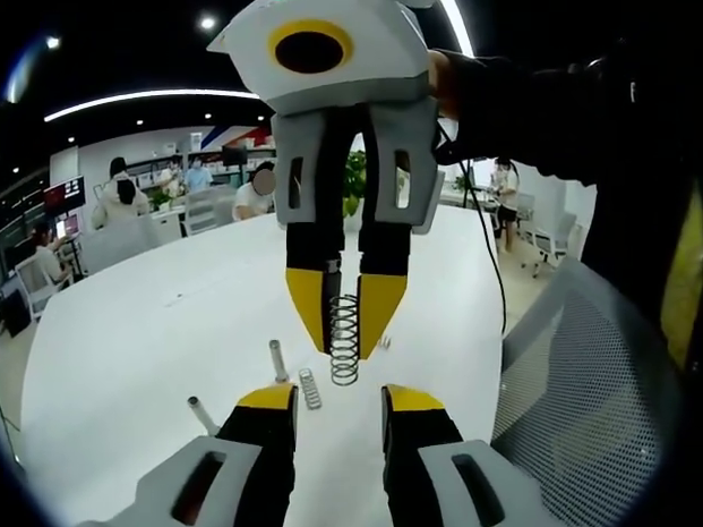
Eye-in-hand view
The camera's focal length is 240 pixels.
**What's the z-distance of point <146, 291> from the camera? (Unit: centimeters) No need to be exact. Don't use digits.**
Forty-three centimetres

**From where the camera stands, is point <268, 324> or point <302, 198> closer?**
Point <302, 198>

**Please report the distance between the lens and point <474, 292>. (Unit: centimeters) No need to be exact. Don't use digits.**
Forty-five centimetres

**Tell me the distance between point <247, 304> and point <268, 324>. (Unit: centimeters) No need to be exact. Don't use digits.**
Nine centimetres

**Can you tell if point <247, 304> is more than 17 centimetres away from the camera?**
Yep

